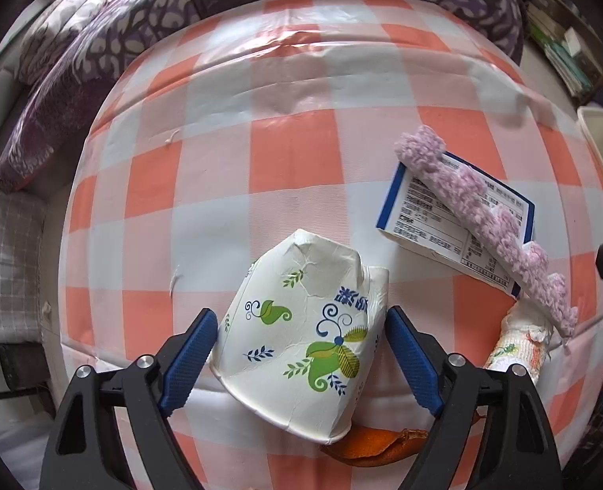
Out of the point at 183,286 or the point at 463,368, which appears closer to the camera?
the point at 463,368

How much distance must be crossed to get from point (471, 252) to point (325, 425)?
101 millimetres

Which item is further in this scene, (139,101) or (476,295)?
(139,101)

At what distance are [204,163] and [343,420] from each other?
16.6 cm

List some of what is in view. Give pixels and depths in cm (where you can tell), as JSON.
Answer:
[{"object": "orange peel", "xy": [377, 447], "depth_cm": 8.8}, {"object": "blue-edged box", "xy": [437, 219], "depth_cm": 10.3}, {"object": "crushed paper cup", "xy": [302, 326], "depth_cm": 9.1}, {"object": "crumpled tissue", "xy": [516, 346]}, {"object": "orange-and-white checked cloth", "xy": [290, 152], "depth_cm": 14.0}, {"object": "fuzzy pink strip", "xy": [488, 223], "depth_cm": 8.6}]

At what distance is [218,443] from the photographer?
0.12 meters

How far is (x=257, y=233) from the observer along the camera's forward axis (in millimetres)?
136

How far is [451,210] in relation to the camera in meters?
0.10

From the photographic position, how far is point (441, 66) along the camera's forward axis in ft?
0.41

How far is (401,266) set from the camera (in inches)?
4.70

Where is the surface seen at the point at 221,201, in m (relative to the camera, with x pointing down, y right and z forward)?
(-0.027, -0.049, 0.143)

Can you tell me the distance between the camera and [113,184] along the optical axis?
0.17 metres

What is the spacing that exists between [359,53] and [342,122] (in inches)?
2.67

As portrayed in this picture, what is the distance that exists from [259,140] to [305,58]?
0.253 ft

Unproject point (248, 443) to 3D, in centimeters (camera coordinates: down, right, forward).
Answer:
(12.7, -3.4, 11.5)

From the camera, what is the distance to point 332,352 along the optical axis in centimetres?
8.6

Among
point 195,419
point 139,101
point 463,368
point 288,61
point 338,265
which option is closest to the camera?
point 463,368

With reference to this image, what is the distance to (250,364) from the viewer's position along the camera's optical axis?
92mm
